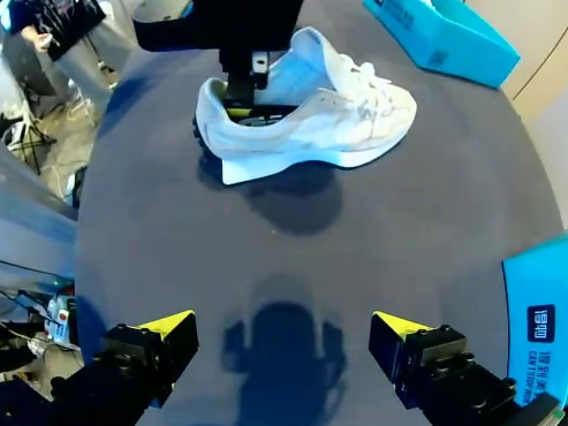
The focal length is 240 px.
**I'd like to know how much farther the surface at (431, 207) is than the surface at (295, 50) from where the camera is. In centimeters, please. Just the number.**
7.0

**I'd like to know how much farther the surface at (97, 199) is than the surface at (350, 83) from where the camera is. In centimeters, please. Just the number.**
8.7

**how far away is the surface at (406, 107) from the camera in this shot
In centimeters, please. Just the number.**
26.8

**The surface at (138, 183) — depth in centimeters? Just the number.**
29.8

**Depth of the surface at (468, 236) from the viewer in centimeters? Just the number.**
27.1

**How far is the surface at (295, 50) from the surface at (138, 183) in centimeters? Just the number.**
26.5

